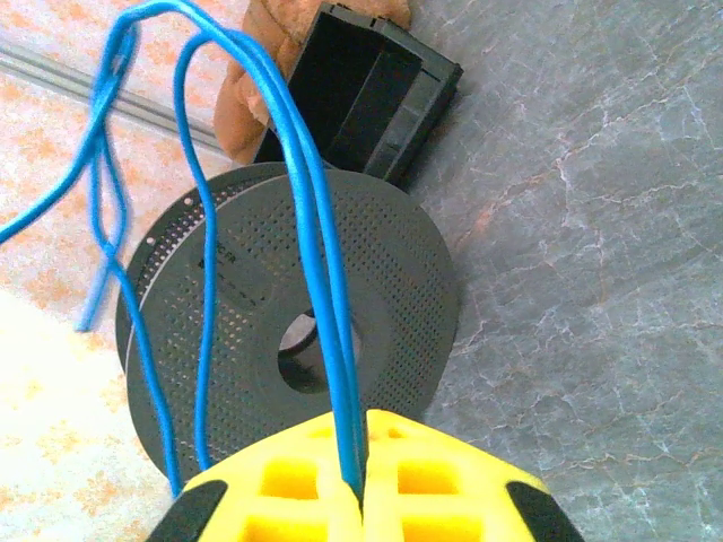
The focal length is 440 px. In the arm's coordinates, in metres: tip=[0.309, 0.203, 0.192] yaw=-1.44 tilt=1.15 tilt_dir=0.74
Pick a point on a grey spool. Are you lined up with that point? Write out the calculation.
Grey spool: at (402, 293)
Spot straight below the gripper: (685, 440)
Gap right in the picture ≈ -0.108 m
Gap up in the picture ≈ 0.085 m
Picture right, in the arm's axes = (cos(yaw), sin(yaw)) = (cos(-1.44), sin(-1.44)) = (0.130, -0.991)
Picture up, in the arm's axes = (-sin(yaw), cos(yaw)) = (0.991, 0.130)
Move = gap right × picture right + gap up × picture up = -0.108 × (0.130, -0.991) + 0.085 × (0.991, 0.130) = (0.070, 0.118) m
Goal = tip + move = (0.309, 0.203) + (0.070, 0.118) = (0.379, 0.321) m
Distance to move = √(0.070² + 0.118²) = 0.137 m
Lined up (within 0.02 m)? 0.137 ≥ 0.02, so no
